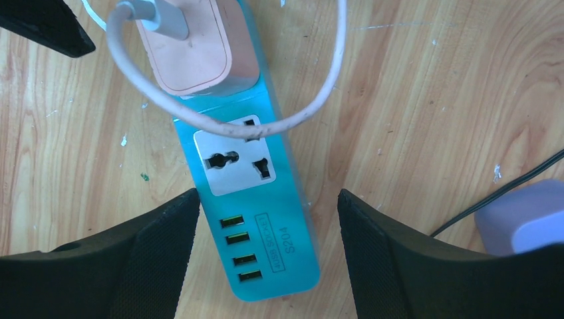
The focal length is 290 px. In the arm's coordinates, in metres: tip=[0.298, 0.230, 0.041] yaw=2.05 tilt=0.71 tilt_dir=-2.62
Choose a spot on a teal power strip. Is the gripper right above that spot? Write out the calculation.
Teal power strip: at (259, 218)
Where the gripper would land: (267, 195)
Error right in the picture ≈ -0.003 m
Error up in the picture ≈ -0.010 m
Picture right, in the arm's axes = (cos(yaw), sin(yaw)) = (cos(2.05), sin(2.05)) = (-0.461, 0.887)
Picture up, in the arm's axes = (-sin(yaw), cos(yaw)) = (-0.887, -0.461)
Move = error right * picture right + error up * picture up = -0.003 * (-0.461, 0.887) + (-0.010) * (-0.887, -0.461) = (0.010, 0.002) m
Goal = tip + move = (0.298, 0.230) + (0.010, 0.002) = (0.308, 0.232) m
Length of the move = sqrt(0.010^2 + 0.002^2) = 0.010 m
Lined up (within 0.02 m)? 0.010 < 0.02, so yes
